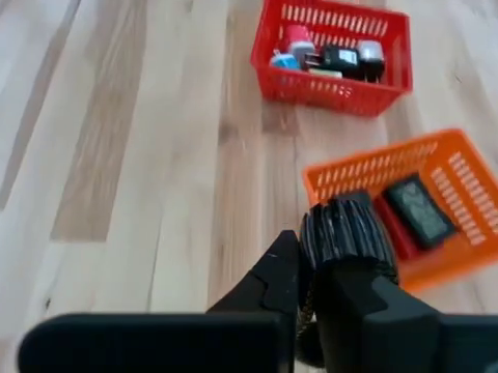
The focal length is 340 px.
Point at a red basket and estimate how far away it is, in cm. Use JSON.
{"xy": [341, 24], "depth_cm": 37.2}
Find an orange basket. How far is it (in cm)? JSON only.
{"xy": [439, 154], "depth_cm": 30.9}
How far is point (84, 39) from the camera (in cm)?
38.0
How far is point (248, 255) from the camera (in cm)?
28.8
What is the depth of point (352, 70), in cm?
35.2
